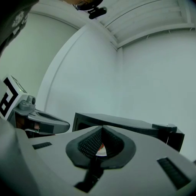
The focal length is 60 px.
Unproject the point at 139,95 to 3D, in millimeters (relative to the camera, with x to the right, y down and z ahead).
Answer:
(598, -42, 713)

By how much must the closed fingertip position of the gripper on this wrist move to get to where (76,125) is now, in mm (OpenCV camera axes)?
(-103, 72, 135)

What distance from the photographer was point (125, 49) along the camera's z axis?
1.093 metres

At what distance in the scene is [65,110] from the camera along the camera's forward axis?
57.4cm

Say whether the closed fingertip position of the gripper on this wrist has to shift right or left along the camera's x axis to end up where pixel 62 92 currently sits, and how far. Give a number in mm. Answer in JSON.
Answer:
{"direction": "left", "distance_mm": 379}

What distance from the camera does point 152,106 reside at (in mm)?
552

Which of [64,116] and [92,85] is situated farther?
[92,85]

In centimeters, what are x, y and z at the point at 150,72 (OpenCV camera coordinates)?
(78.3, -39.8, 62.9)

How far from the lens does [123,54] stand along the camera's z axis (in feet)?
3.640

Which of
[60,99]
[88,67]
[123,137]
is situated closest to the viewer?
[123,137]

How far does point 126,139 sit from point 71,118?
658 millimetres

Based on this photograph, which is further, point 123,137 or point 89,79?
point 89,79

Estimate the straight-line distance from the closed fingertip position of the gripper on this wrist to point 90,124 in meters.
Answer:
0.127

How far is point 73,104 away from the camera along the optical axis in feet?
2.055

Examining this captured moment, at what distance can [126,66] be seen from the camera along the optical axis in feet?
3.224

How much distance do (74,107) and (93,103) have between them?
0.808 feet

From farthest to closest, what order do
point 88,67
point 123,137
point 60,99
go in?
point 88,67 → point 60,99 → point 123,137

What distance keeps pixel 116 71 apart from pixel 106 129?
125.0 centimetres

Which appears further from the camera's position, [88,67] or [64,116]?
[88,67]

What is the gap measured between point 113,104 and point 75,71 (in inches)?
30.47

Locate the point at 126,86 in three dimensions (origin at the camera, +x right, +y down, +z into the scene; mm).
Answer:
(490, -201, 901)

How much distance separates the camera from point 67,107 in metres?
0.587

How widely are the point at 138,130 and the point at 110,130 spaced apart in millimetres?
129

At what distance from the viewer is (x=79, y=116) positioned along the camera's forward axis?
0.249 meters

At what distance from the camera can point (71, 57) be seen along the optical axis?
0.621 m

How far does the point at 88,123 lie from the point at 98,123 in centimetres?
4.5

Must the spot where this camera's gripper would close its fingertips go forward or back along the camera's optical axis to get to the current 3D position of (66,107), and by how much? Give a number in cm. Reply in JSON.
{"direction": "forward", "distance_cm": 47.3}
